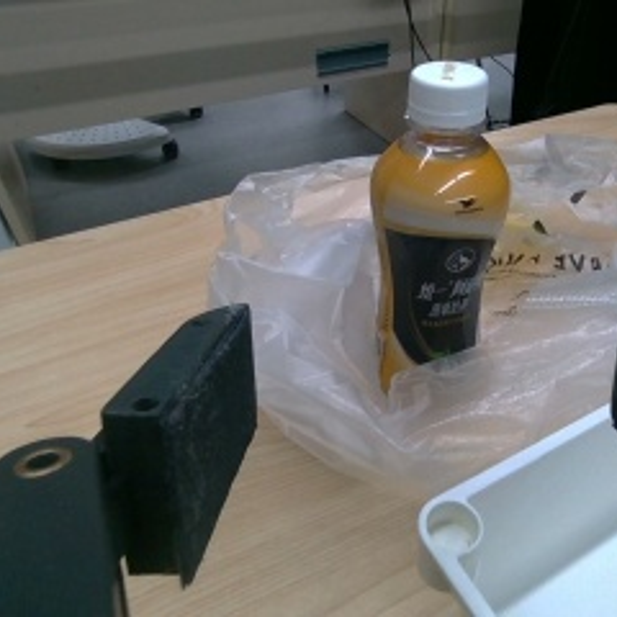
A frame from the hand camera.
[request] After a left-right mirror of this image, would the bottle near [440, 186] sit in the left or right half?
[reply] left
[request] Does the right half of the photo contain more or less of the white cap near [448, 83] than the left half?
[reply] more
